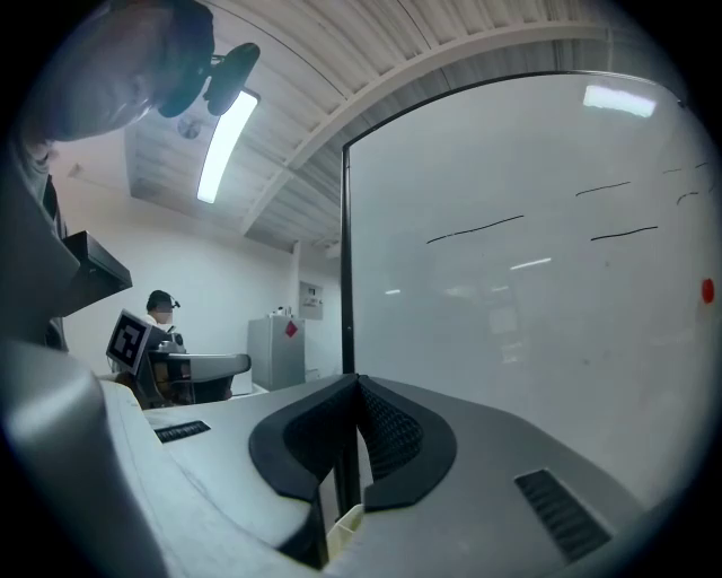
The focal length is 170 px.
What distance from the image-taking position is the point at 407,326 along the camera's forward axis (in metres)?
0.209

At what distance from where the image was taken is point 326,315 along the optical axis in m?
3.250

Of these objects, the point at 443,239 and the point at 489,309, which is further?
the point at 443,239

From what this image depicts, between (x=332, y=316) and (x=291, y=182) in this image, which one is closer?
(x=291, y=182)

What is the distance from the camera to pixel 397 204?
0.260m

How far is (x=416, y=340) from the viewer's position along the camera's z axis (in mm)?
199

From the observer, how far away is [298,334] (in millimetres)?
2274

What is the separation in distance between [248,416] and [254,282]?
9.845ft

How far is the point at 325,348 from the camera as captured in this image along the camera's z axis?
3.060 m

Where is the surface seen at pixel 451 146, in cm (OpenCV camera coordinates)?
(15.7, -24.3, 22.3)

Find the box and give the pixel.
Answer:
[344, 522]

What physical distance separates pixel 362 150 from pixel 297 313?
2781mm

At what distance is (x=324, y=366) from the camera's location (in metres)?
2.938

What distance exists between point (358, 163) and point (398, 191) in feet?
0.564

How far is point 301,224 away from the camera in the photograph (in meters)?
2.767

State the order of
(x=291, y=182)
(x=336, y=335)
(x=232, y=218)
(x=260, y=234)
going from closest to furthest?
1. (x=291, y=182)
2. (x=232, y=218)
3. (x=260, y=234)
4. (x=336, y=335)

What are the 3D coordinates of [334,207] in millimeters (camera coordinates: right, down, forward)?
(-399, -1248, 2490)

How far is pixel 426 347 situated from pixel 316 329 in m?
3.033
